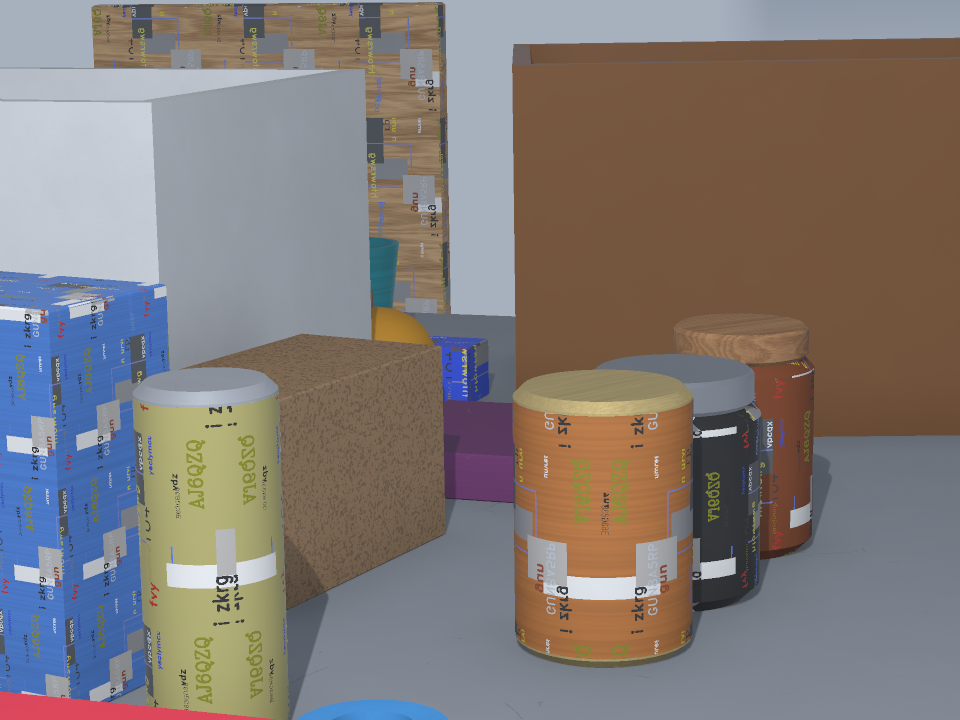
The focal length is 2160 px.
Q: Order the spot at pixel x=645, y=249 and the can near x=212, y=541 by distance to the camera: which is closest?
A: The can near x=212, y=541
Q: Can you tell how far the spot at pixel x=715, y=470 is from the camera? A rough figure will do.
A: 0.93 m
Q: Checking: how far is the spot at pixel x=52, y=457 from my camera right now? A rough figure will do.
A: 0.80 m
